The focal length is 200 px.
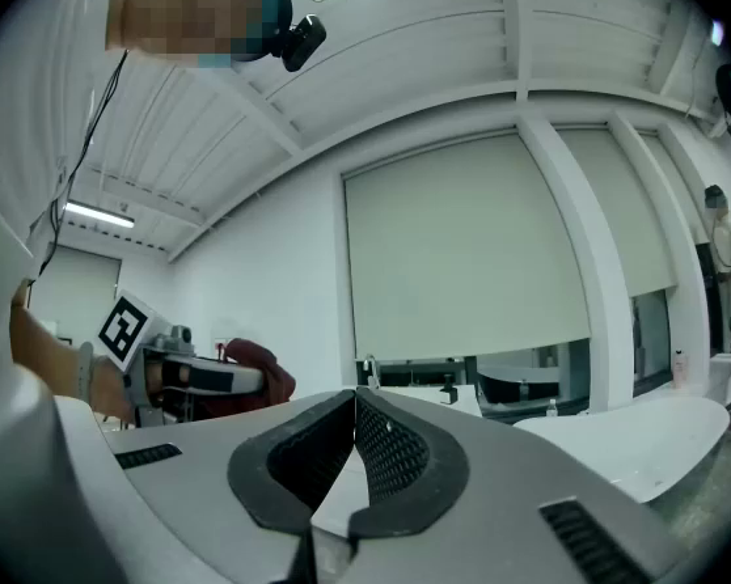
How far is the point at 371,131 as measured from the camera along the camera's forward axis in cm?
145.8

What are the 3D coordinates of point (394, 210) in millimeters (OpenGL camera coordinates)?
(225, 616, -1434)

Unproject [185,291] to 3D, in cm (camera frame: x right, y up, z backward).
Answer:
(-300.5, 2.3, -260.2)

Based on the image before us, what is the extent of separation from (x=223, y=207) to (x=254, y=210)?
0.576m

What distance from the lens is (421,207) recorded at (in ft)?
4.441

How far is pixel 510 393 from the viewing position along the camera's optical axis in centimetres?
132.6

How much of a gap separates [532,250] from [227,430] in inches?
58.50

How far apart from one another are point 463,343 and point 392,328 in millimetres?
455

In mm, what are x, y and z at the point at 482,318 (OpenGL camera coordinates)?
(699, -157, -1093)

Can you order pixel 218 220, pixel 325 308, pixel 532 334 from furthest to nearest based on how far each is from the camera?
pixel 218 220 → pixel 325 308 → pixel 532 334

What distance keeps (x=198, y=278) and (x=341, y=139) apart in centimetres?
271.8

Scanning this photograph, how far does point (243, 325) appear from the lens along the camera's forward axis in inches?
68.51

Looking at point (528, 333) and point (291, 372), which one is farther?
point (291, 372)

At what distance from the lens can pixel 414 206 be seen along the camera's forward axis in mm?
1376

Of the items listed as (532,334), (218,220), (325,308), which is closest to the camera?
(532,334)

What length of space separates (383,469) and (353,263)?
57.69 inches

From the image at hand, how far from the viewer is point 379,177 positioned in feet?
5.040

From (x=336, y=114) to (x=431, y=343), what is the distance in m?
1.911

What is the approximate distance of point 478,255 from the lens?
115.6 centimetres

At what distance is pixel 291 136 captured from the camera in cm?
137.3

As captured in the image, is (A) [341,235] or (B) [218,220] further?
(B) [218,220]

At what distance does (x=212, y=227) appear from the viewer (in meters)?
2.422
